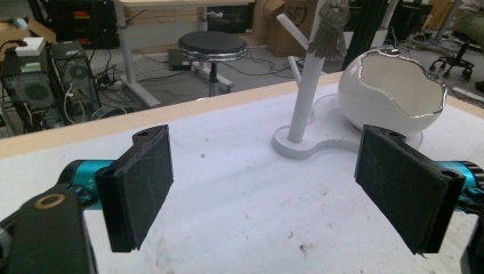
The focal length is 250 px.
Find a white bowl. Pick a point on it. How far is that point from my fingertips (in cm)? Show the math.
Where the fingertips would meet: at (264, 150), depth ~ 11.2 cm
White bowl: at (392, 99), depth ~ 29.4 cm
Forward = object depth - fingertip depth = 29.4 - 11.2 = 18.2 cm
Right of the fingertips ~ 17.0 cm
Down from the fingertips ~ -5.0 cm
Distance = sqrt(forward**2 + right**2 + down**2) = sqrt(18.2**2 + 17.0**2 + (-5.0)**2) = 25.4 cm
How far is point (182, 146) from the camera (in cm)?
31.7
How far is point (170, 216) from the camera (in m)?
0.233
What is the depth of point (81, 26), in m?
2.120
